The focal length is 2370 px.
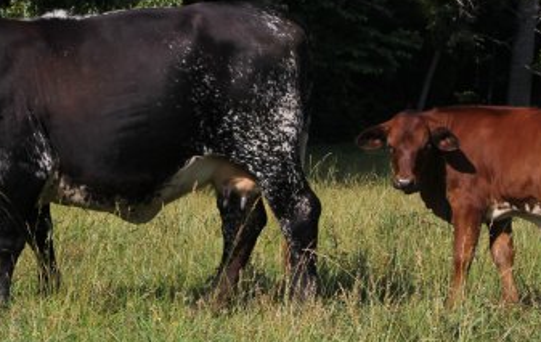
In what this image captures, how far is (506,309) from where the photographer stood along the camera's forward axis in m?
12.3

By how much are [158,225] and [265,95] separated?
4880 mm

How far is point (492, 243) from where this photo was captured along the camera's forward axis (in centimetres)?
1478

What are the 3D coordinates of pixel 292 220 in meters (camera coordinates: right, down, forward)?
(0.13, 0.29, 13.94)

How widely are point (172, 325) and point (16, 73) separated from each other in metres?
3.35

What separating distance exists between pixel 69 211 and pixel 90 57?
780cm

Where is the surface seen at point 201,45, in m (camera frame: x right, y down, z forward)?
(-0.41, -0.74, 14.08)

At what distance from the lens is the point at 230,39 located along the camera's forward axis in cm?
1416

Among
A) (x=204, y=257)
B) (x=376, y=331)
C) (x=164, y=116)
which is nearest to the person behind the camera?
(x=376, y=331)

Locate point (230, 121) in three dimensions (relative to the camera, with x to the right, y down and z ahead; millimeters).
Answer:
(-236, -292, 13926)

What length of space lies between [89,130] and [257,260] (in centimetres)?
327

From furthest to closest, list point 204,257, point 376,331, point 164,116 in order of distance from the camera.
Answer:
point 204,257 → point 164,116 → point 376,331

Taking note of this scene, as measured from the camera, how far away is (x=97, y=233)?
17.7 metres

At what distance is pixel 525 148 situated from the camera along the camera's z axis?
14.2m

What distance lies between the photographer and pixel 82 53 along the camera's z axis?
13999mm

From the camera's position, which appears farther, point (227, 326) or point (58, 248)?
point (58, 248)

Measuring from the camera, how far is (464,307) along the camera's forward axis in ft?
38.6

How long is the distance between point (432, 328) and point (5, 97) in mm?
3602

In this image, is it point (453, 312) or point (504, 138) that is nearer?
point (453, 312)

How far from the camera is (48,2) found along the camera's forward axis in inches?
1193

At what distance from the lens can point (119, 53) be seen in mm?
13993

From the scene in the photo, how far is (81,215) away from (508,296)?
6.83 m
